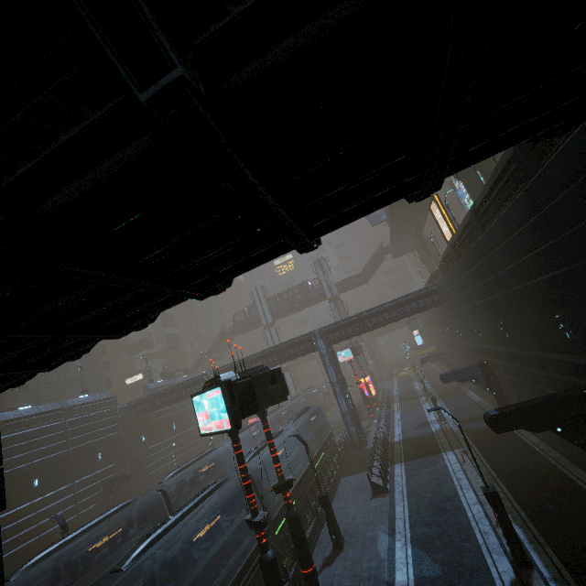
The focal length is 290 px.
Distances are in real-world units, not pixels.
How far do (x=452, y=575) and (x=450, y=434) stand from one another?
48.3 ft

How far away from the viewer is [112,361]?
2854 inches

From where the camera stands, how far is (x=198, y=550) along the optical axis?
12766 mm

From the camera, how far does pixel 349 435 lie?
2861 cm

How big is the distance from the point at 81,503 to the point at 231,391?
32.6 m

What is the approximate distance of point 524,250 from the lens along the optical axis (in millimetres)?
10961

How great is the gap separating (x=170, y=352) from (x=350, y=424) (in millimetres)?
60417

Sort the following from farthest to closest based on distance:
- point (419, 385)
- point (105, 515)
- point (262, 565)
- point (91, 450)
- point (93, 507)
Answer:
point (419, 385)
point (91, 450)
point (93, 507)
point (105, 515)
point (262, 565)

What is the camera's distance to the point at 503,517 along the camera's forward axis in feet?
34.6

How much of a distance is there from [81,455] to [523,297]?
4045 cm

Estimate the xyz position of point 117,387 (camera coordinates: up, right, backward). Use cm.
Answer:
(-2294, -4245, -7094)

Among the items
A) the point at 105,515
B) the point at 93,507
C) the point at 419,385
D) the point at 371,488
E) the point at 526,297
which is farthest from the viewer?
the point at 419,385

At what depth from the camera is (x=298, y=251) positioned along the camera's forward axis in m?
3.06

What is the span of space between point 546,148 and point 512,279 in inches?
234

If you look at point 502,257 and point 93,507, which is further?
point 93,507

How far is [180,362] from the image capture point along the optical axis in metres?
78.2

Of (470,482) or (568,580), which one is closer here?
(568,580)

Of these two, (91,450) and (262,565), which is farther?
(91,450)

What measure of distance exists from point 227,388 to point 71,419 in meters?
32.3

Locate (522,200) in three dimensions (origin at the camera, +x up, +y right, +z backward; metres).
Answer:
(3.08, 7.68, -9.81)

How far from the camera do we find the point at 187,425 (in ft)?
149

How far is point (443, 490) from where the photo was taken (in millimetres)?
16562

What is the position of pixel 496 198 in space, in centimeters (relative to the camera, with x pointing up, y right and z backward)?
(411, 883, -1270)
